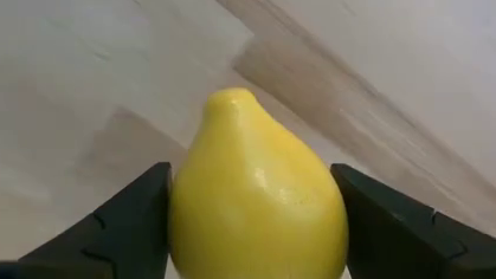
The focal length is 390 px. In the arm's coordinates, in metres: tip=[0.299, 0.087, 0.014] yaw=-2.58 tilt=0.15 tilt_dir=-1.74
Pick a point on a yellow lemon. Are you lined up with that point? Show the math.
Yellow lemon: at (255, 228)
Going straight down, the gripper lands at: (260, 180)
Gap right in the picture ≈ -0.007 m
Gap up in the picture ≈ 0.003 m
Picture right, in the arm's axes = (cos(yaw), sin(yaw)) = (cos(-2.58), sin(-2.58)) = (-0.846, -0.533)
Picture up, in the arm's axes = (-sin(yaw), cos(yaw)) = (0.533, -0.846)
Move = gap right · picture right + gap up · picture up = -0.007 · (-0.846, -0.533) + 0.003 · (0.533, -0.846) = (0.008, 0.001) m
Target = tip + move = (0.299, 0.087) + (0.008, 0.001) = (0.307, 0.088) m
Length of the move = √(0.008² + 0.001²) = 0.008 m
Lined up (within 0.02 m)? 0.008 < 0.02, so yes
